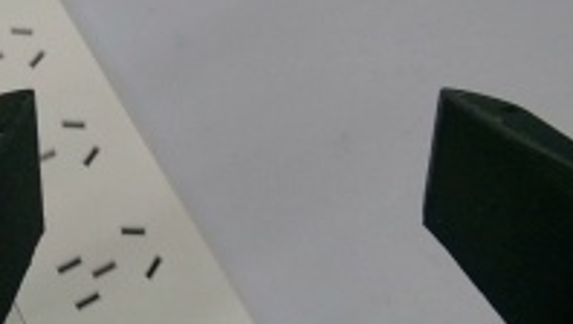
[request] whether the spot at x=149, y=76 is farther from the viewer than the power strip at x=82, y=212
Return JSON.
[reply] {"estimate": true}
[request] Could you check if the spot at x=360, y=238 is closer to the camera than 0.1 m? Return JSON.
[reply] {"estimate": false}
[request] How far is the spot at x=259, y=183 from where the picture was taken? (in m) Round it. Return JSON.
[reply] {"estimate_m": 0.24}
[request] Looking at this photo, is the spot at x=238, y=215 or the spot at x=383, y=59 farther from where the picture was taken? Return JSON.
[reply] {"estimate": "spot at x=383, y=59"}
[request] Which has the larger depth value, the spot at x=59, y=316 or the spot at x=241, y=256? Return JSON.
[reply] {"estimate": "spot at x=241, y=256"}
[request] distance from the spot at x=241, y=256 to the power strip at x=82, y=212? (in m) Round it. Return JSON.
[reply] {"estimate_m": 0.06}
